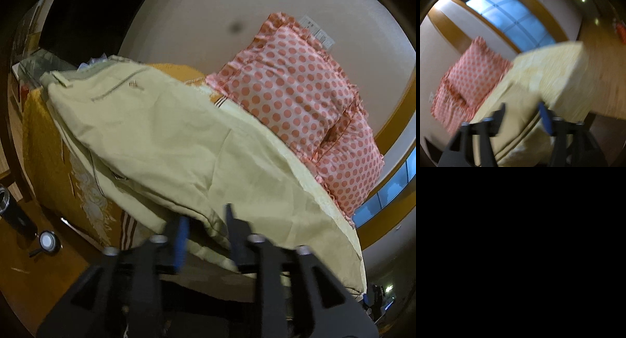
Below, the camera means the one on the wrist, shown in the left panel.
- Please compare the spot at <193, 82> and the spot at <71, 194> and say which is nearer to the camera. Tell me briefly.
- Should be the spot at <71, 194>.
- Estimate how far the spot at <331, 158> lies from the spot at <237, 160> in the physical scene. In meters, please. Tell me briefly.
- 0.568 m
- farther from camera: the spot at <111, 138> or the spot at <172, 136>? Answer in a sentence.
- The spot at <172, 136> is the farther one.
